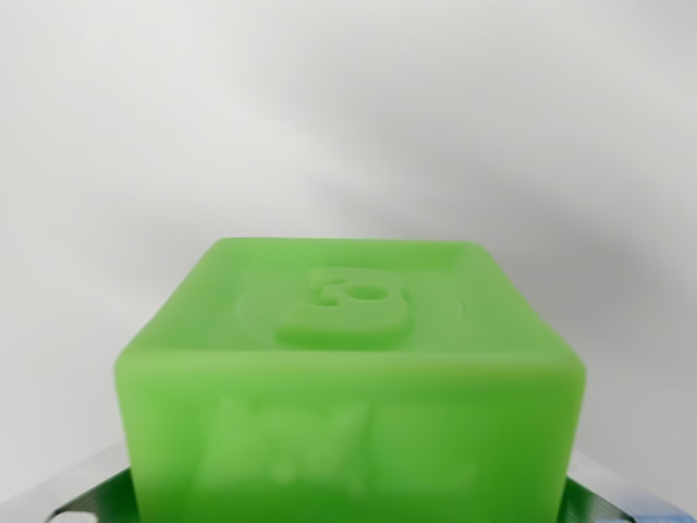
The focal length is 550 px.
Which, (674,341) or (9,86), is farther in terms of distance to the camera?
(674,341)

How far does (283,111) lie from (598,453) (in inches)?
7.65

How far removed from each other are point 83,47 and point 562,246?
0.633 feet

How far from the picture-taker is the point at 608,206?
21.2cm

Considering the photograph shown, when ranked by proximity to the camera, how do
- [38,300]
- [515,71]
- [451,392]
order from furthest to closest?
[38,300] > [515,71] > [451,392]

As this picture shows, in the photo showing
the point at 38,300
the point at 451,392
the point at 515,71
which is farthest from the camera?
the point at 38,300

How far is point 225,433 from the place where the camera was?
0.07 meters

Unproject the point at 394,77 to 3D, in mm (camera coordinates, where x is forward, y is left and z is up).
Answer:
(201, -14, 67)

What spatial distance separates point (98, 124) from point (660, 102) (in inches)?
8.14

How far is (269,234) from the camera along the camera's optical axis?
21.7 cm

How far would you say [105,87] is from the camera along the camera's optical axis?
0.20m

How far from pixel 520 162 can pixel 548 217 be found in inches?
0.95

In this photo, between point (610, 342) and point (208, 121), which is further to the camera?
point (610, 342)

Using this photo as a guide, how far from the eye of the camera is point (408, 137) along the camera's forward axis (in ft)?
0.68

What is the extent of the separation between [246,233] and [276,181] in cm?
2.4

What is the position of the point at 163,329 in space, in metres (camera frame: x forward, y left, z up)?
(0.074, 0.026, -0.009)

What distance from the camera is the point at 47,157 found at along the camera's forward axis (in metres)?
0.21

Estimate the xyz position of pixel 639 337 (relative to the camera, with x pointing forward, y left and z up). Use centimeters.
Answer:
(22.6, -11.5, -3.0)

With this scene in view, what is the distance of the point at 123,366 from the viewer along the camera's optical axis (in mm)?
68

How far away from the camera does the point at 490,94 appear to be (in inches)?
7.96

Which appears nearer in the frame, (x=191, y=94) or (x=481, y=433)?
(x=481, y=433)

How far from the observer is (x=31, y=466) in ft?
0.81
